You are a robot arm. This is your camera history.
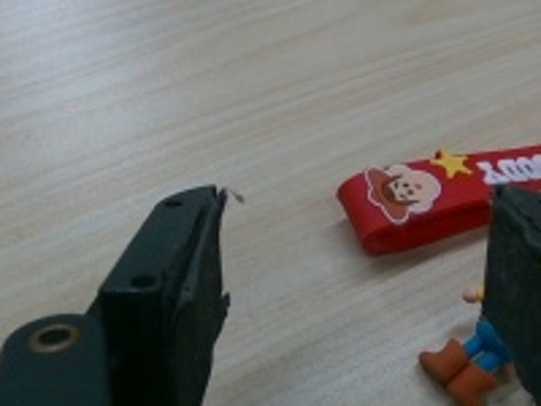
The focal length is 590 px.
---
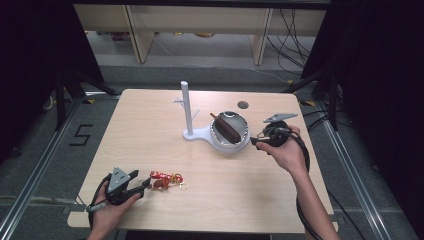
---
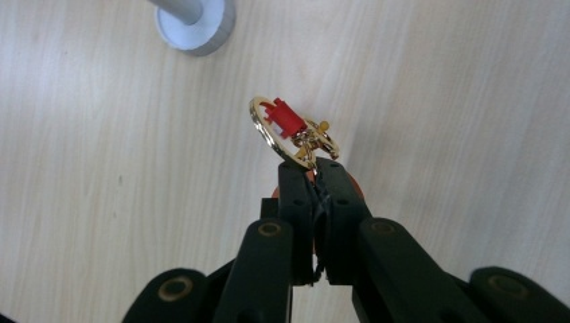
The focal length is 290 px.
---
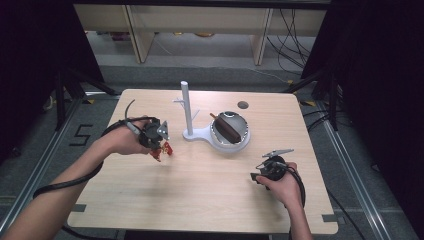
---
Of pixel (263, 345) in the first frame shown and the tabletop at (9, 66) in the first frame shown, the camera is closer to pixel (263, 345) in the first frame shown.
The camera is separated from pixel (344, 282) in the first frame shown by 13.4 cm.
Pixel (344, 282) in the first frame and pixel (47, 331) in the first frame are 7.7 cm apart.
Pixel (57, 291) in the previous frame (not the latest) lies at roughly 29.5 cm from the camera.
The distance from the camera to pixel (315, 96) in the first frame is 17.8 cm.
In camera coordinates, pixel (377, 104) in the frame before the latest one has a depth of 19.3 cm.
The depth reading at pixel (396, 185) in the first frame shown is 13.3 cm.
